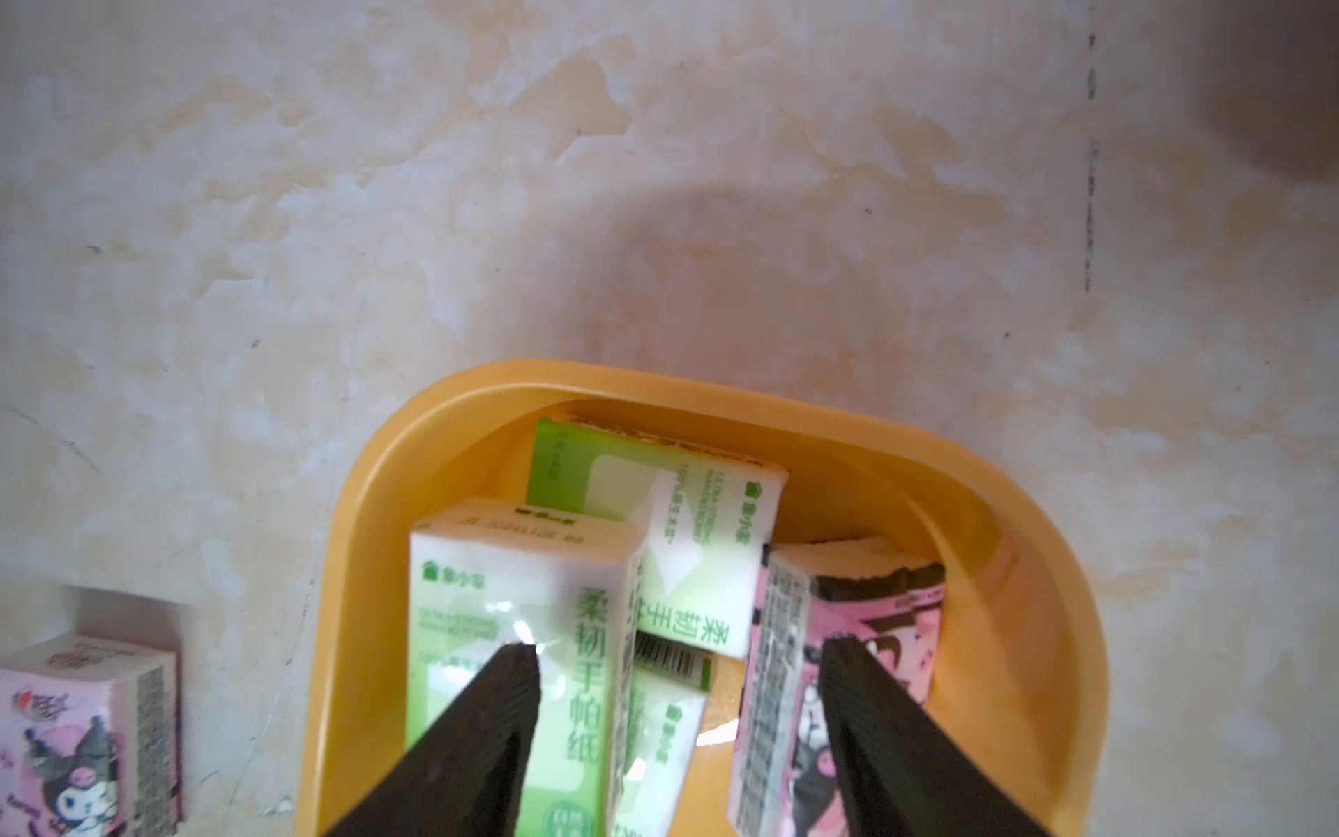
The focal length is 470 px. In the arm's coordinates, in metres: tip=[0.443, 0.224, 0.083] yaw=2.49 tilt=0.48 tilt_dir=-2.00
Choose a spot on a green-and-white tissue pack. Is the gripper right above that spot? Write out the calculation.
Green-and-white tissue pack: at (699, 495)
Where the gripper would land: (689, 609)
Offset right in the picture ≈ 0.003 m
Offset up in the picture ≈ 0.029 m
Picture right, in the arm's axes = (cos(yaw), sin(yaw)) = (cos(2.49), sin(2.49)) = (-0.795, 0.606)
Picture up, in the arm's axes = (-sin(yaw), cos(yaw)) = (-0.606, -0.795)
Move = offset right × picture right + offset up × picture up = 0.003 × (-0.795, 0.606) + 0.029 × (-0.606, -0.795) = (-0.020, -0.021) m
Goal = tip + move = (0.443, 0.224) + (-0.020, -0.021) = (0.423, 0.203) m
Distance to move = √((-0.020)² + (-0.021)²) = 0.029 m
Lined up (within 0.02 m)? 0.029 ≥ 0.02, so no
